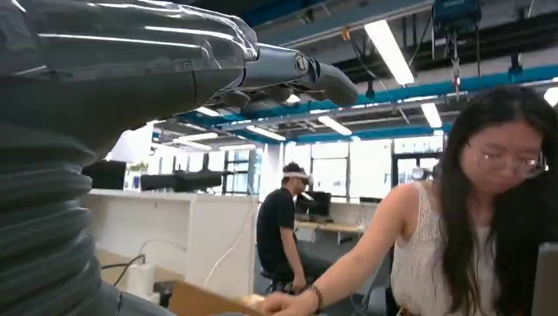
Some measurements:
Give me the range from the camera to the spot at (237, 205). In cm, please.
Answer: That's 60.7 centimetres.
